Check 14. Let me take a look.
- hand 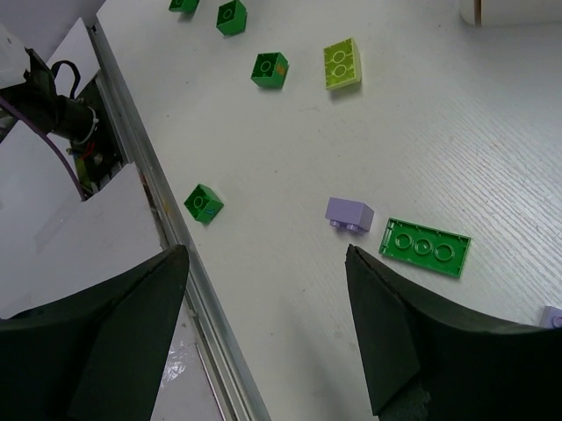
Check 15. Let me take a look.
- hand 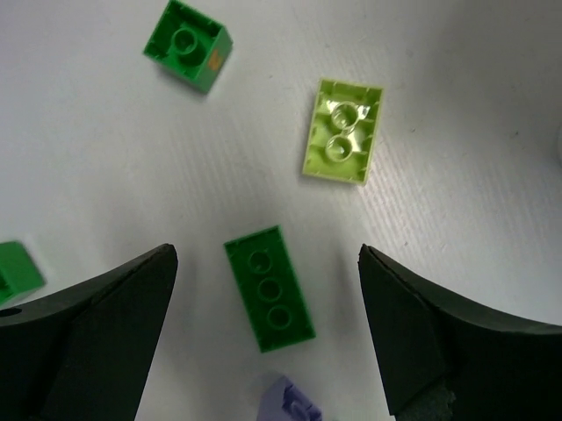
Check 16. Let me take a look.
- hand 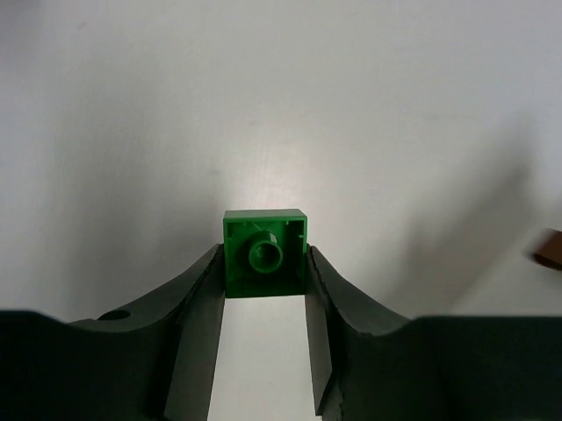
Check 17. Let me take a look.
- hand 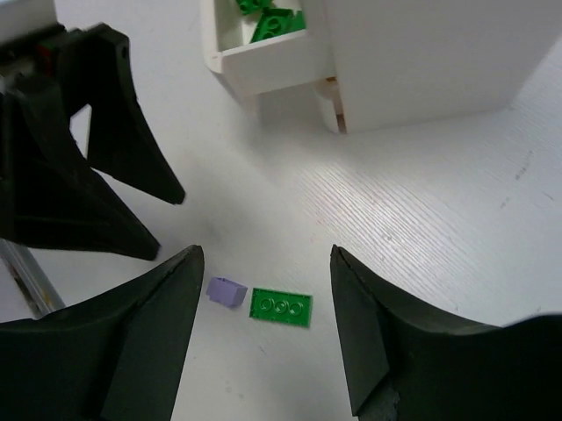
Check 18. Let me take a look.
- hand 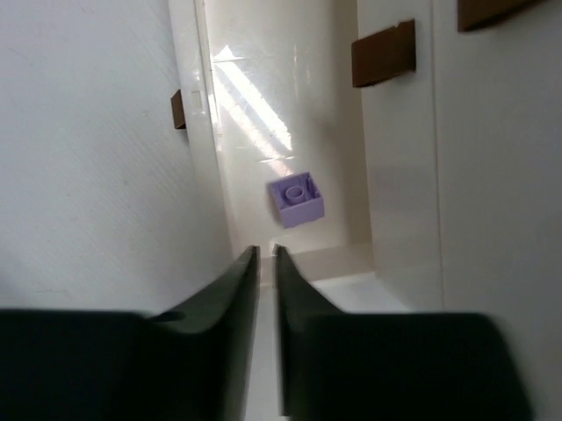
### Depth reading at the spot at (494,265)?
11.5 cm

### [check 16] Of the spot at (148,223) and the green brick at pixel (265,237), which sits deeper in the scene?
the spot at (148,223)

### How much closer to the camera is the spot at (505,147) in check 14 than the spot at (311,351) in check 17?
8.5 cm

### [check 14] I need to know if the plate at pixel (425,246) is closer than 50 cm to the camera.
yes

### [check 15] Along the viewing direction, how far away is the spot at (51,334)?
7.0 cm

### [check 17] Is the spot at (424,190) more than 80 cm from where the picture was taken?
no

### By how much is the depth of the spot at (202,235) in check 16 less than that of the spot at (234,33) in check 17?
6.3 cm

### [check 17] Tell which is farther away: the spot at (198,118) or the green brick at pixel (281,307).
the spot at (198,118)

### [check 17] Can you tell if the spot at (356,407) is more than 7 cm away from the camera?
yes

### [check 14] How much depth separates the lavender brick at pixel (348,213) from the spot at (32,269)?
30.5 cm

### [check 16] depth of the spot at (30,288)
23.8 cm

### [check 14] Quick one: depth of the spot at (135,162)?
50.5 cm

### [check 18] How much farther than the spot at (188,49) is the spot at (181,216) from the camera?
8.7 cm

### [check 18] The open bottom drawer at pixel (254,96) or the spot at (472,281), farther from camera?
the open bottom drawer at pixel (254,96)

